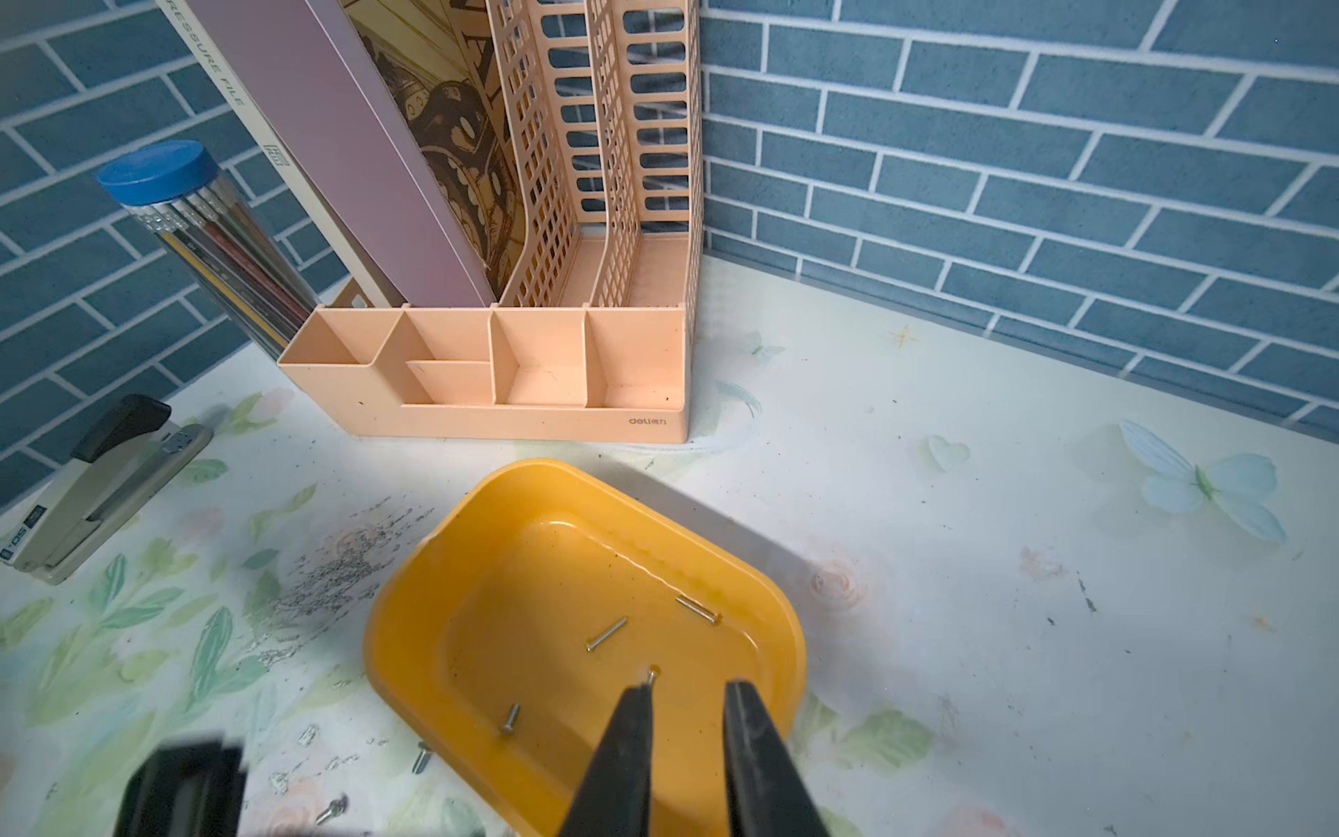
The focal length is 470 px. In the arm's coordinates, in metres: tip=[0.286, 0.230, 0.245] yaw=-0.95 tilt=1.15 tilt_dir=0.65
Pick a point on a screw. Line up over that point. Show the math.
Screw: at (337, 806)
Where the gripper would land: (706, 796)
Offset right in the picture ≈ -0.225 m
Offset up in the picture ≈ -0.007 m
Picture right, in the arm's axes = (cos(yaw), sin(yaw)) = (cos(-0.95), sin(-0.95)) = (0.582, -0.813)
Picture up, in the arm's axes = (-sin(yaw), cos(yaw)) = (0.813, 0.582)
Move = offset right × picture right + offset up × picture up = -0.225 × (0.582, -0.813) + (-0.007) × (0.813, 0.582) = (-0.137, 0.179) m
Goal = tip + move = (0.286, 0.230) + (-0.137, 0.179) = (0.149, 0.409) m
Length of the move = √((-0.137)² + 0.179²) = 0.225 m
Lined up before the move (within 0.02 m)? 0.225 ≥ 0.02, so no
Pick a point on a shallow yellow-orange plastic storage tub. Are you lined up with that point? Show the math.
Shallow yellow-orange plastic storage tub: at (551, 556)
Where the gripper would land: (706, 796)
Offset right in the picture ≈ -0.118 m
Offset up in the picture ≈ 0.144 m
Picture right, in the arm's axes = (cos(yaw), sin(yaw)) = (cos(-0.95), sin(-0.95)) = (0.582, -0.813)
Picture up, in the arm's axes = (-sin(yaw), cos(yaw)) = (0.813, 0.582)
Move = offset right × picture right + offset up × picture up = -0.118 × (0.582, -0.813) + 0.144 × (0.813, 0.582) = (0.048, 0.180) m
Goal = tip + move = (0.286, 0.230) + (0.048, 0.180) = (0.334, 0.410) m
Length of the move = √(0.048² + 0.180²) = 0.186 m
Lined up (within 0.02 m)? 0.186 ≥ 0.02, so no
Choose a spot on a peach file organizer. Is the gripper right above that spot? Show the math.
Peach file organizer: at (569, 361)
Where the gripper would land: (706, 796)
Offset right in the picture ≈ -0.118 m
Offset up in the picture ≈ 0.307 m
Picture right, in the arm's axes = (cos(yaw), sin(yaw)) = (cos(-0.95), sin(-0.95)) = (0.582, -0.813)
Picture up, in the arm's axes = (-sin(yaw), cos(yaw)) = (0.813, 0.582)
Move = offset right × picture right + offset up × picture up = -0.118 × (0.582, -0.813) + 0.307 × (0.813, 0.582) = (0.181, 0.275) m
Goal = tip + move = (0.286, 0.230) + (0.181, 0.275) = (0.467, 0.505) m
Length of the move = √(0.181² + 0.275²) = 0.329 m
Lined up (within 0.02 m)? 0.329 ≥ 0.02, so no
